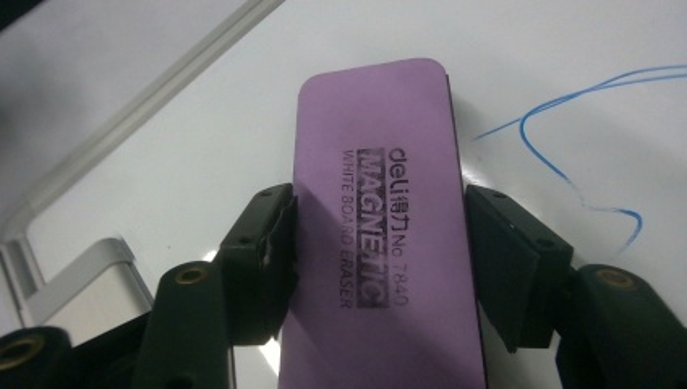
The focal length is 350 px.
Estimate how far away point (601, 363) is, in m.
0.051
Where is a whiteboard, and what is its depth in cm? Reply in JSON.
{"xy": [529, 52], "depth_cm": 14.0}
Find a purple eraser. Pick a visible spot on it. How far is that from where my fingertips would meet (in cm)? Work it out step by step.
Where the fingertips would meet: pixel (370, 214), depth ≈ 11.2 cm
Purple eraser: pixel (383, 326), depth ≈ 7.7 cm
Forward = object depth − fingertip depth = 7.7 − 11.2 = -3.5 cm
Right of the fingertips ≈ 0.0 cm
Down from the fingertips ≈ 2.2 cm
Straight-line distance = √(forward² + right² + down²) = √((-3.5)² + 0.0² + 2.2²) = 4.1 cm
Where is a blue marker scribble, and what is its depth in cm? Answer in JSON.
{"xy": [619, 81], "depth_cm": 12.6}
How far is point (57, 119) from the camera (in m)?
0.209
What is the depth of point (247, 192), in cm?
14.8
